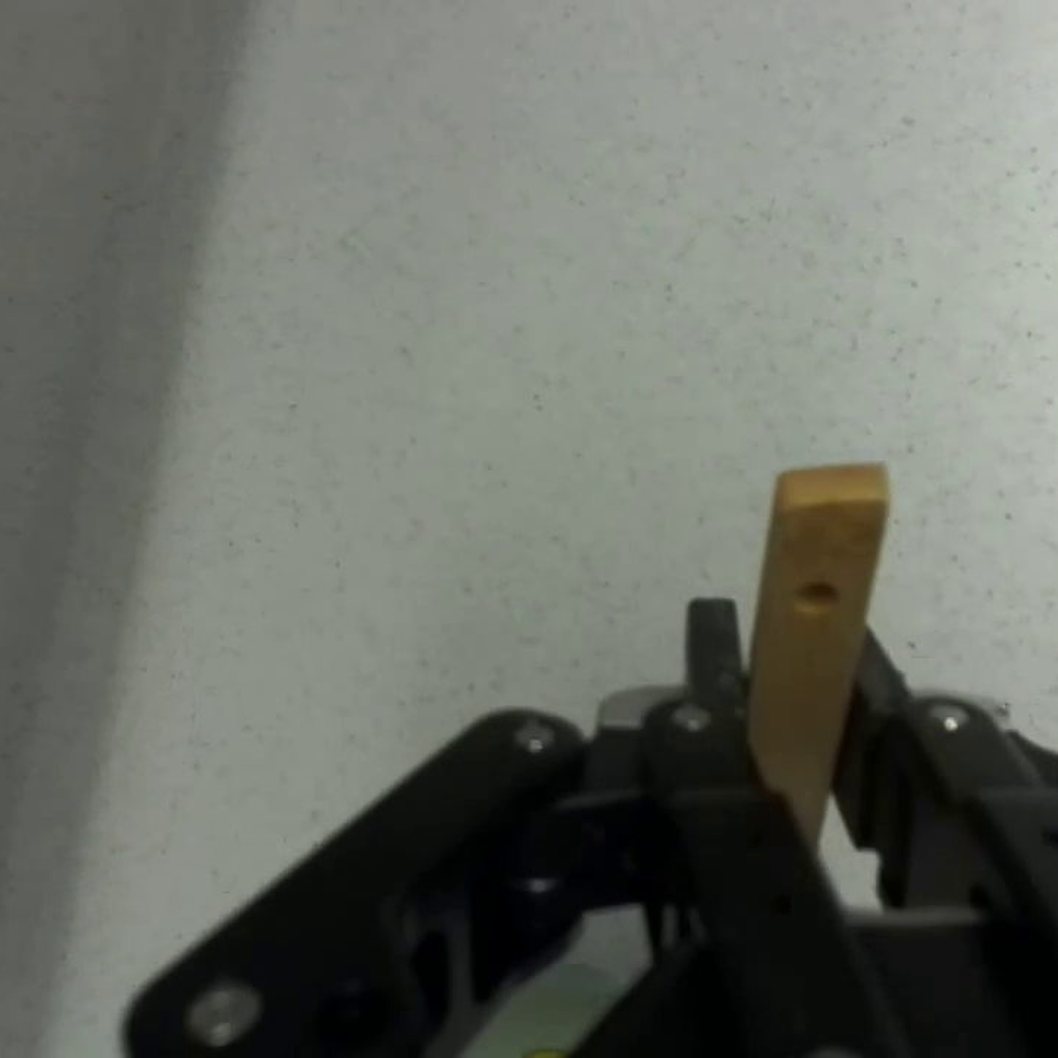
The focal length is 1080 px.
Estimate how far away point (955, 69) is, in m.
0.329
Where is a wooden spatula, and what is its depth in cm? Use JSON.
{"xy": [808, 660], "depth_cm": 12.8}
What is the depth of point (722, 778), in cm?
11.3
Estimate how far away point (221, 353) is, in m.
0.422
